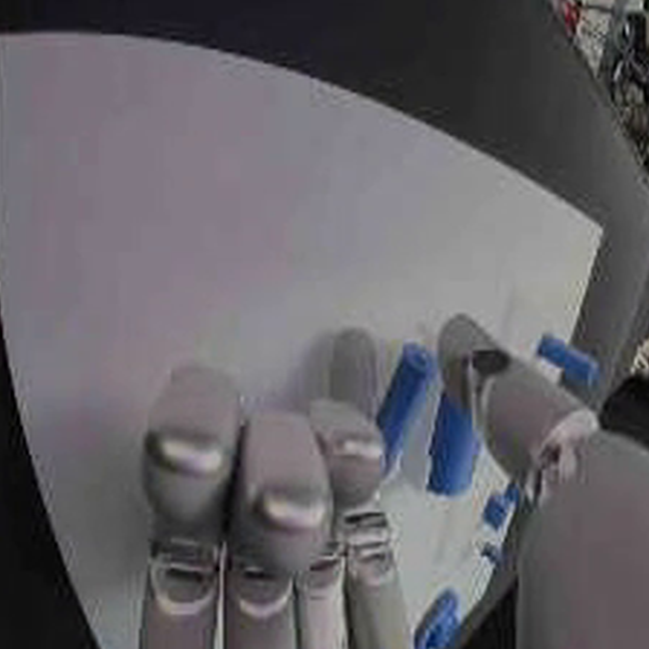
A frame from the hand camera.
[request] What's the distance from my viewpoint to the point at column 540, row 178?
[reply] 20.1 centimetres
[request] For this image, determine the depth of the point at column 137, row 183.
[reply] 9.1 centimetres
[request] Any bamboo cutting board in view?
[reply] No
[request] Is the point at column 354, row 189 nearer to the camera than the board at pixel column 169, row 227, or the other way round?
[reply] The board at pixel column 169, row 227
